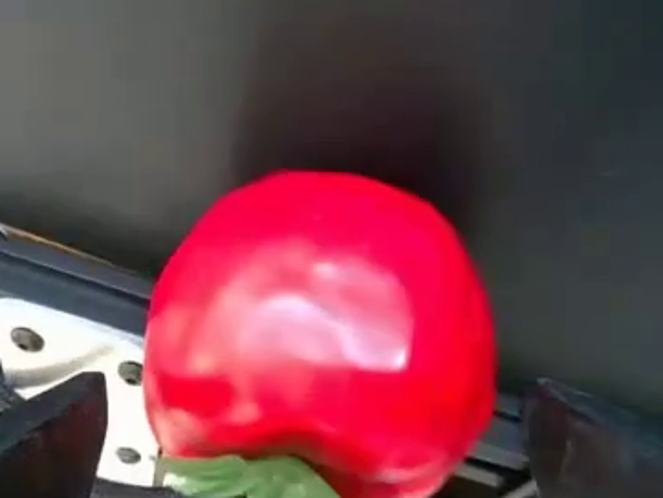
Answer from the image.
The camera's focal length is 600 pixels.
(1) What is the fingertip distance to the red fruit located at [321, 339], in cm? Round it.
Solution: 2 cm
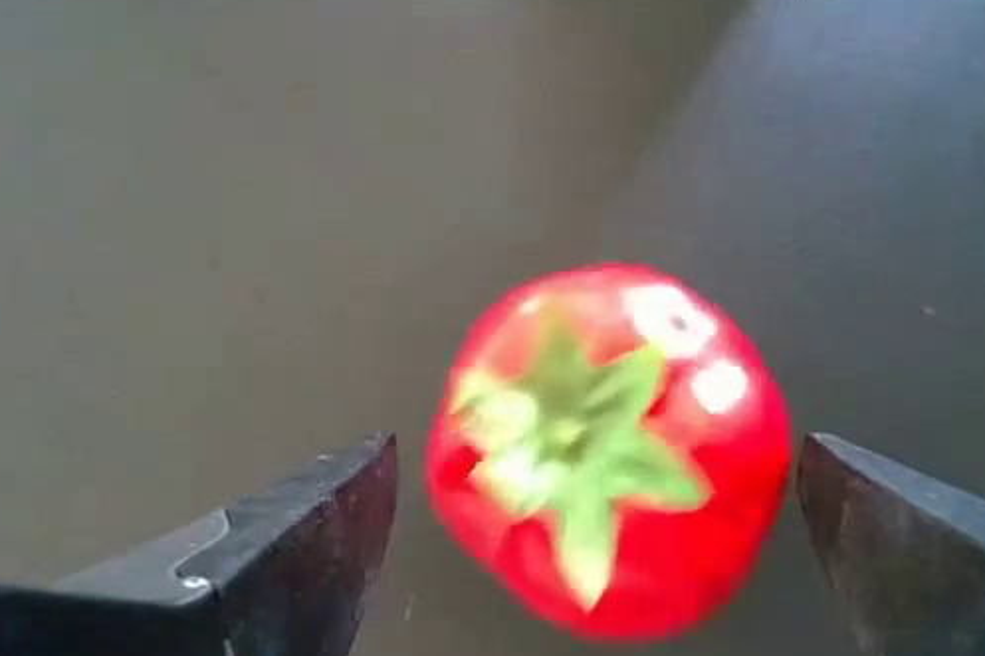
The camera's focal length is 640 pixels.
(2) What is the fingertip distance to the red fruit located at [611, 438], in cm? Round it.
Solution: 1 cm
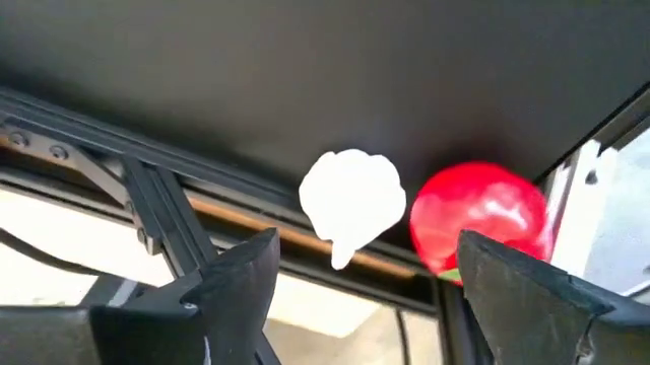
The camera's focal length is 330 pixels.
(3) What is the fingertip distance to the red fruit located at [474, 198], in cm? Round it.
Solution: 8 cm
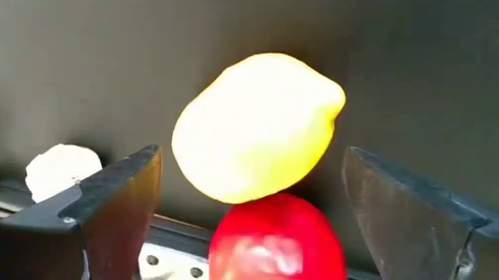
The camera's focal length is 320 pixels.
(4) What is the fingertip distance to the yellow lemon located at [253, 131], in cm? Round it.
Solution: 1 cm
